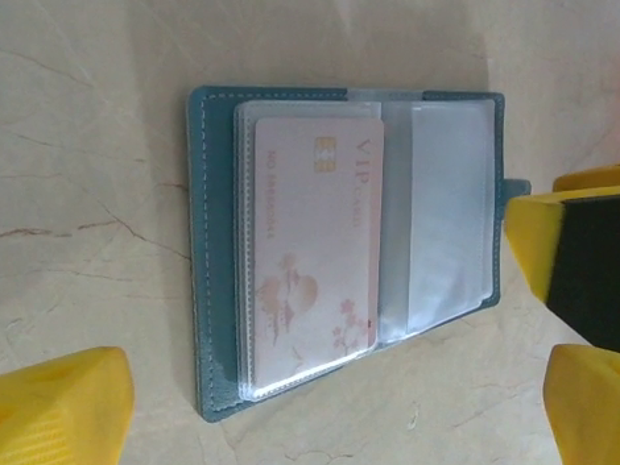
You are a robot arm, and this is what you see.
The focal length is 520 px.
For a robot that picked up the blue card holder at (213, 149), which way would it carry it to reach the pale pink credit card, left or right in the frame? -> Right
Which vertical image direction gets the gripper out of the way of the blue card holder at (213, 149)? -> Down
